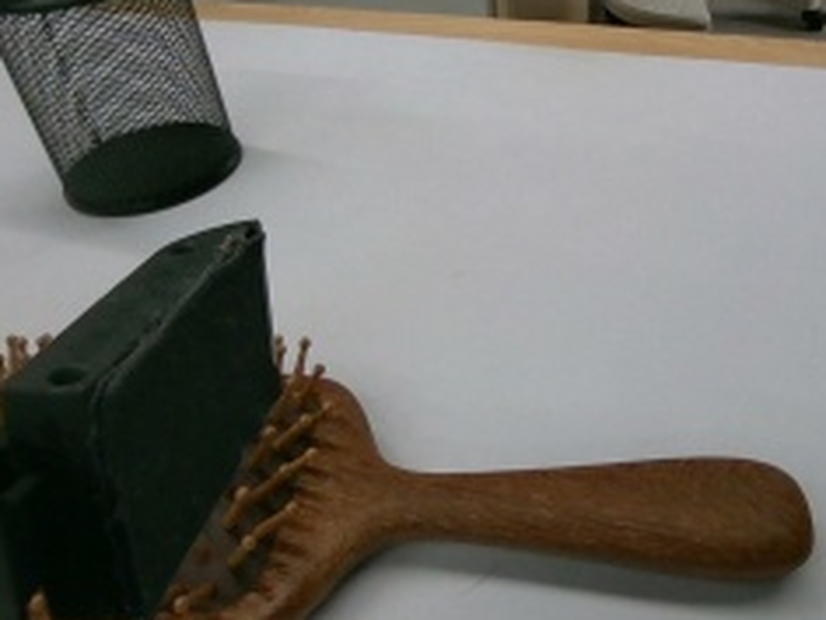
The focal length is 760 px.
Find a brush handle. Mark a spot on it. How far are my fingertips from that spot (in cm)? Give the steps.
Where the fingertips would meet: at (573, 253), depth: about 11.2 cm
Brush handle: at (708, 516), depth: about 17.8 cm
Forward = object depth - fingertip depth = 17.8 - 11.2 = 6.6 cm
Right of the fingertips: about 3.7 cm
Down from the fingertips: about 6.6 cm
Straight-line distance = sqrt(forward^2 + right^2 + down^2) = sqrt(6.6^2 + 3.7^2 + 6.6^2) = 10.0 cm
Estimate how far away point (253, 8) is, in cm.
65.1
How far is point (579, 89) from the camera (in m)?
0.42
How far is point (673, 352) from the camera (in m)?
0.25
